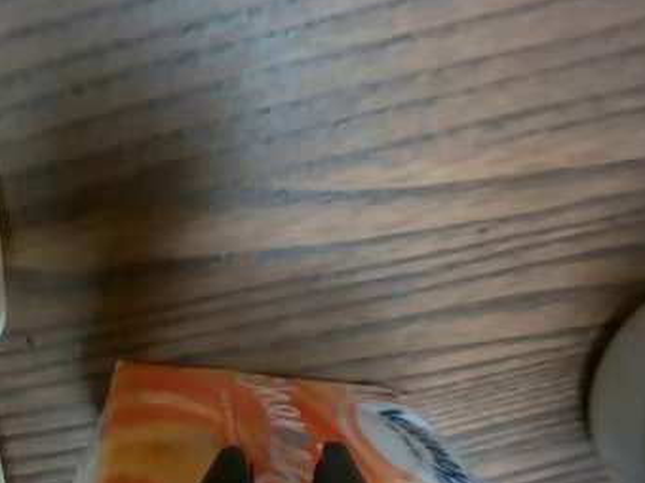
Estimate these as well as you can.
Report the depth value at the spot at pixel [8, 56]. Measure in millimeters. The camera is 120 mm from the spot at pixel [8, 56].
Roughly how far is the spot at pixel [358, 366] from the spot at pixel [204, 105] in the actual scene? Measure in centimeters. They're about 7.2 cm apart.
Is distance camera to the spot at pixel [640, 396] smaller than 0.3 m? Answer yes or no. Yes.
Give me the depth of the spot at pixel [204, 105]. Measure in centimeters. The depth is 13.1 cm.
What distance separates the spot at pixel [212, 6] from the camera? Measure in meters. It's roughly 0.128 m from the lens.
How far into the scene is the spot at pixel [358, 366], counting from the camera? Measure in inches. It's 6.0 in away.
